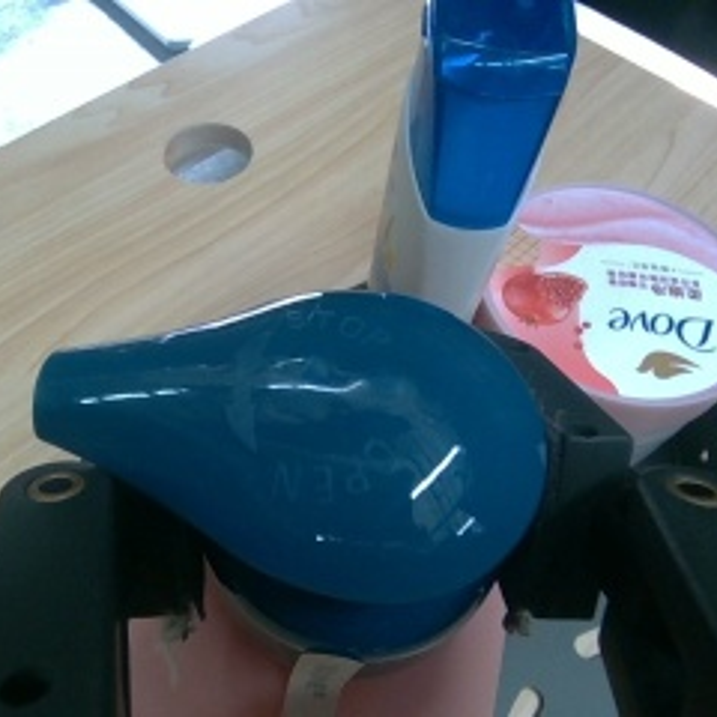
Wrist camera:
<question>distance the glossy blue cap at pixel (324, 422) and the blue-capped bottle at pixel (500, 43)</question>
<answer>10.5 centimetres</answer>
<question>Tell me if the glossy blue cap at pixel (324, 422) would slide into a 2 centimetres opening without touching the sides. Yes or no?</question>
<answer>No</answer>
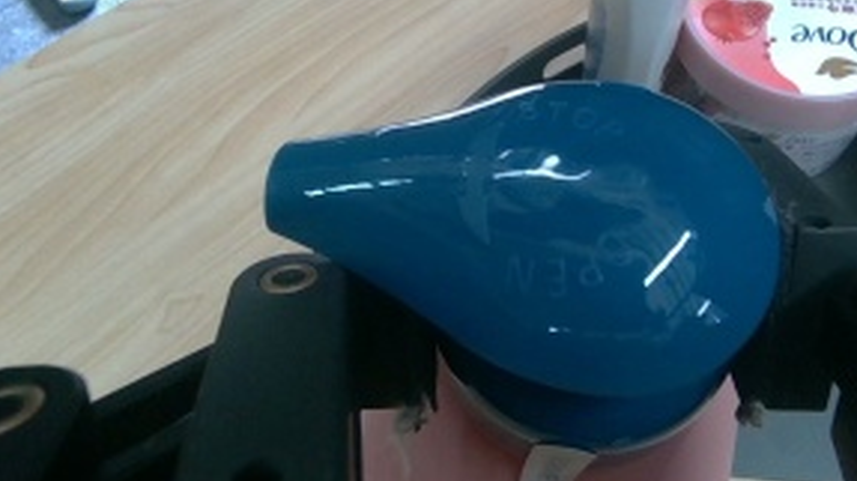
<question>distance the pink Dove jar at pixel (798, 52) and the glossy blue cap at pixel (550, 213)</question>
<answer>21.3 centimetres</answer>
